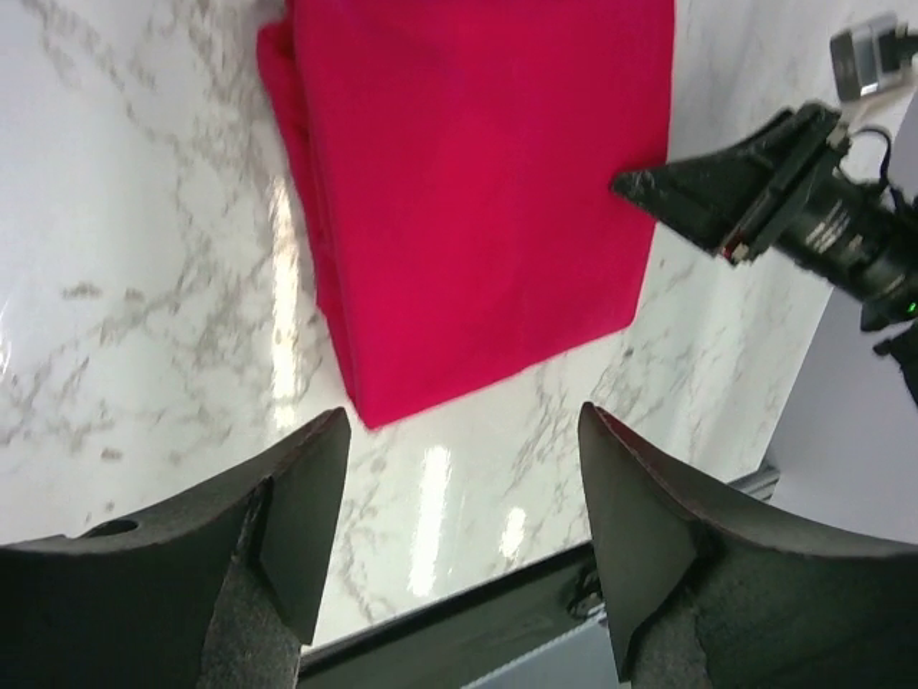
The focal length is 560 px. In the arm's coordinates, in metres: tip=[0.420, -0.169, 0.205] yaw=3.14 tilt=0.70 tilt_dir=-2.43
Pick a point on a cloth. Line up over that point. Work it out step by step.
Cloth: pixel (456, 132)
Where the gripper would land: (267, 251)
Gap right in the image ≈ 0.096 m
Gap up in the image ≈ 0.056 m
Image right, in the arm's axes = (cos(yaw), sin(yaw)) = (cos(3.14), sin(3.14)) = (-1.000, 0.002)
Image up, in the arm's axes = (-sin(yaw), cos(yaw)) = (-0.002, -1.000)
Move = gap right * image right + gap up * image up = 0.096 * (-1.000, 0.002) + 0.056 * (-0.002, -1.000) = (-0.096, -0.056) m
New position = tip + move = (0.420, -0.169) + (-0.096, -0.056) = (0.324, -0.225) m
Length of the move = sqrt((-0.096)^2 + (-0.056)^2) = 0.111 m
Lined up before moving (within 0.02 m)? 0.111 >= 0.02, so no
